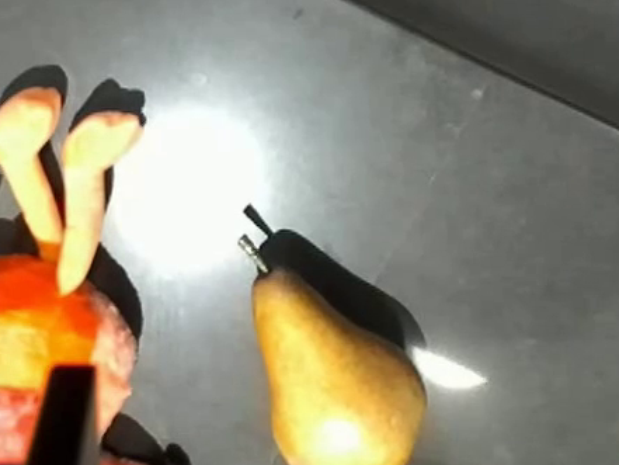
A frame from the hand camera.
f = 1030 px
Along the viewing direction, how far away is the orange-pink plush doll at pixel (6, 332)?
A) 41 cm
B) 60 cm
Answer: A) 41 cm
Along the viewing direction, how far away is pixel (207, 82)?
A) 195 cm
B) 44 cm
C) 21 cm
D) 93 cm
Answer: B) 44 cm
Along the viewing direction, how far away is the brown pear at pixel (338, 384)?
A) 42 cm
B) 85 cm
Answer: A) 42 cm
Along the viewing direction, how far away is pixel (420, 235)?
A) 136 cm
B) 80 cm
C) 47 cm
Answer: C) 47 cm
